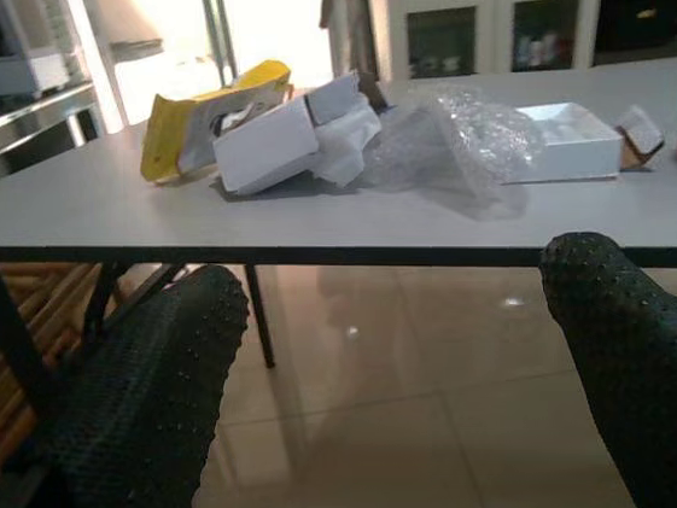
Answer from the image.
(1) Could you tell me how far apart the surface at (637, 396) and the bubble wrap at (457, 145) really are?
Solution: approx 31.6 centimetres
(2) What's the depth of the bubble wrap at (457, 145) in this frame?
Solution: Maybe 36.3 centimetres.
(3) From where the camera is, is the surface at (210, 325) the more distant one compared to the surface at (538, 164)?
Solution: No
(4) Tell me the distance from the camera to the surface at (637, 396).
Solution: I'd say 6.7 centimetres.
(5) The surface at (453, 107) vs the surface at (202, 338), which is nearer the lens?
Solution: The closer one is the surface at (202, 338).
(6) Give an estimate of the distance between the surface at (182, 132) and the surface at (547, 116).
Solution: Just about 38.4 centimetres.
